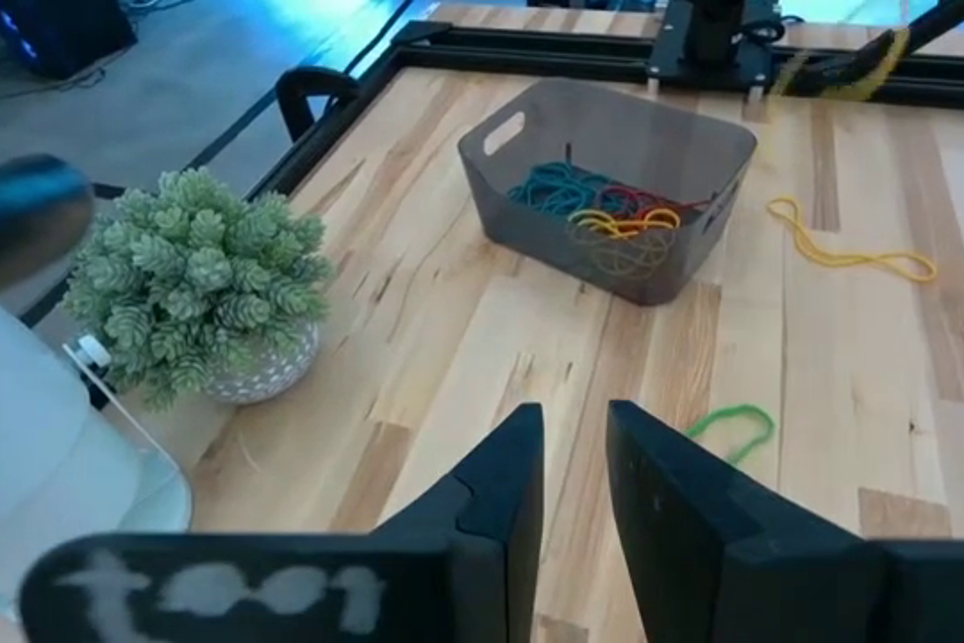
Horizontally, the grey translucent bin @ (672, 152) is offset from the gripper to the right.
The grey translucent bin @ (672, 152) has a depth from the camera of 18.8 in.
